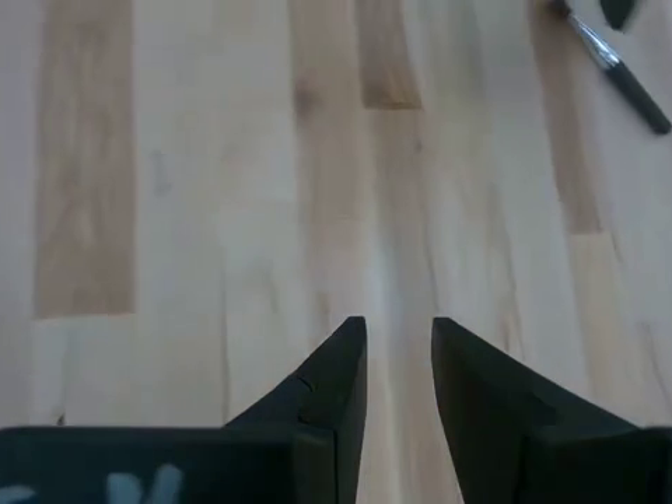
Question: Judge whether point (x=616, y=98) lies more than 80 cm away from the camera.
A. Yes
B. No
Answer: B

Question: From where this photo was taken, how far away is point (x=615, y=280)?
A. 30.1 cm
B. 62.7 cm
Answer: A

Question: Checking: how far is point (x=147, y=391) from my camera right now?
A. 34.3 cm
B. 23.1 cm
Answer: B

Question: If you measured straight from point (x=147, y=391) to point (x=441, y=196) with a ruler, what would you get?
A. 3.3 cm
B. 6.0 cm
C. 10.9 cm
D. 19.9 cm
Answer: D

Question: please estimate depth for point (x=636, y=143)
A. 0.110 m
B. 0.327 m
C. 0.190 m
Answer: B

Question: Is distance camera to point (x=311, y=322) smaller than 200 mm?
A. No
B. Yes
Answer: A

